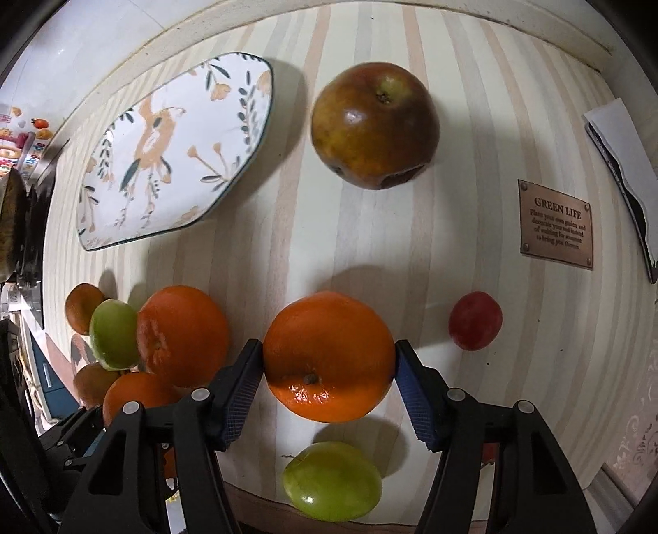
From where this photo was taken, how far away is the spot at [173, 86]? 16.1 centimeters
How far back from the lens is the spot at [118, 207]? 17.5 centimeters
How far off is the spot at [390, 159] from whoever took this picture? 9.9 centimeters
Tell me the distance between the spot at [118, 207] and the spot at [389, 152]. 24.1 centimeters
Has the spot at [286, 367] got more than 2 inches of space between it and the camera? yep
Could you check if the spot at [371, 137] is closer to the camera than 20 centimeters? yep
